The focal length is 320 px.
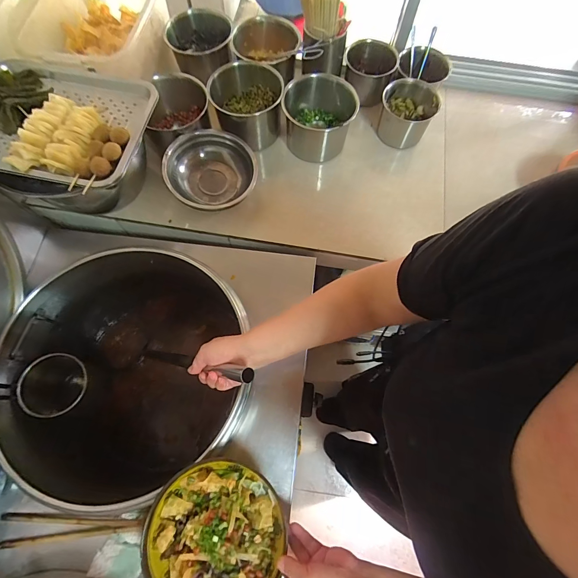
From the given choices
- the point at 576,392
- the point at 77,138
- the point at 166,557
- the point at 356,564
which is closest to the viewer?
the point at 576,392

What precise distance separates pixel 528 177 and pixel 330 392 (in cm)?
105.1

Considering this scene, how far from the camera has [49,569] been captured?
1.774ft

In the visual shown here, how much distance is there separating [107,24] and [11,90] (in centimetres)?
37.6

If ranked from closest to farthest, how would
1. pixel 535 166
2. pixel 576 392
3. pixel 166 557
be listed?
pixel 576 392 < pixel 166 557 < pixel 535 166

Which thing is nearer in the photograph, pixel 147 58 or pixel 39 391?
pixel 39 391

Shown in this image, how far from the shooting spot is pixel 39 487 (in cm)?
52.7

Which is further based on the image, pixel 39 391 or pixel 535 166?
pixel 535 166

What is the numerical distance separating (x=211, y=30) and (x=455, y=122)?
2.314 feet

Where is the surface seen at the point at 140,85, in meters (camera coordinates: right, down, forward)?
(-0.290, -0.397, 0.629)

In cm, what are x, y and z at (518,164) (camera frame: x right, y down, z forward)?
(61.7, -33.4, 86.8)

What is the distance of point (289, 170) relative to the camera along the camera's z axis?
0.834 meters

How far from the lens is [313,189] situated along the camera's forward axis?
2.687 feet

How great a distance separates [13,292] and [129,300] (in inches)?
10.51

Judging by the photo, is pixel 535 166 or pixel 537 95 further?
pixel 537 95

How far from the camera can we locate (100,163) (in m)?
0.565

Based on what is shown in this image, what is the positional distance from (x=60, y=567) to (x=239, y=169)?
83.2 centimetres

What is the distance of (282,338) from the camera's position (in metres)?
0.493

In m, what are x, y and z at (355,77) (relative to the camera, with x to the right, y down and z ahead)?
(0.169, -0.535, 0.815)

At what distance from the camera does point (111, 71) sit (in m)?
0.681

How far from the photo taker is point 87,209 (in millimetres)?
674

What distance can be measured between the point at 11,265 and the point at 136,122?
0.368 metres

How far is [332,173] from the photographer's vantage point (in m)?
0.829
